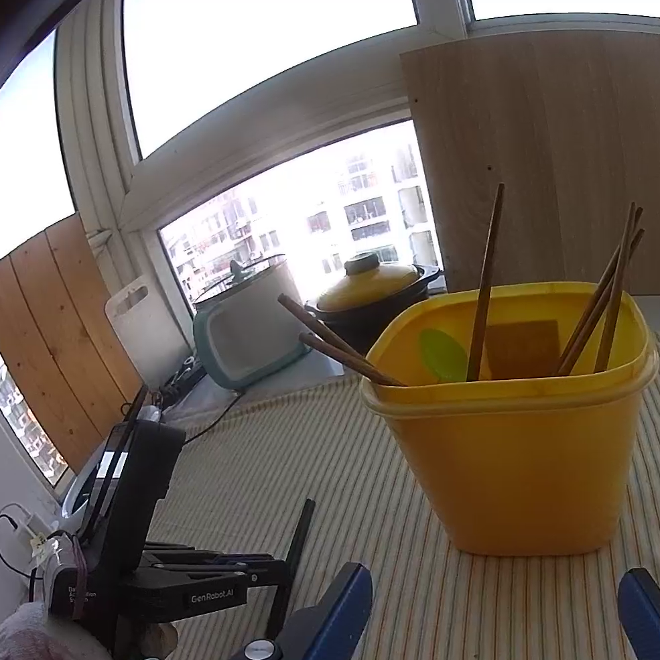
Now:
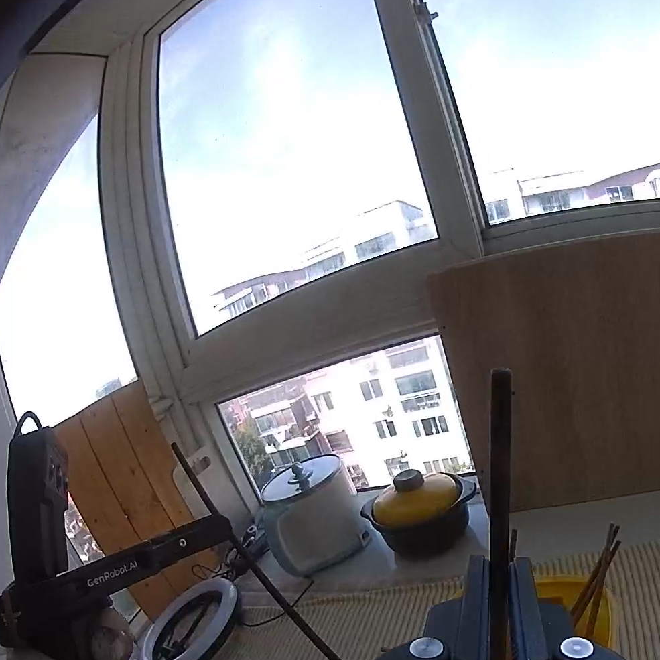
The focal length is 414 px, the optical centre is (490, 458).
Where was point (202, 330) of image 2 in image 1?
[146, 152]
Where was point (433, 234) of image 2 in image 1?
[412, 22]
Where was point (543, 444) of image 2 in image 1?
[521, 228]
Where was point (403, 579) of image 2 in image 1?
[347, 374]
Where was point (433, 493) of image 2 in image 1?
[389, 277]
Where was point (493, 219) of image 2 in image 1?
[480, 16]
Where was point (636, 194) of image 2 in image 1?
[639, 12]
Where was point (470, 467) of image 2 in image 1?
[429, 262]
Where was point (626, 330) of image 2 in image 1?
[623, 117]
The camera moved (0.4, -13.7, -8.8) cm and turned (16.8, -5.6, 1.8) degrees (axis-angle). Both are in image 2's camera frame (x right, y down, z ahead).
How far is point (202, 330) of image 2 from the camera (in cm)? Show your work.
Same point in image 1: (146, 152)
Lens distortion: too large to triangulate
Depth: about 70.4 cm
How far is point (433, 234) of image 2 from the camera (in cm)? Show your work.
Same point in image 1: (412, 22)
Lens distortion: too large to triangulate
Depth: about 59.5 cm
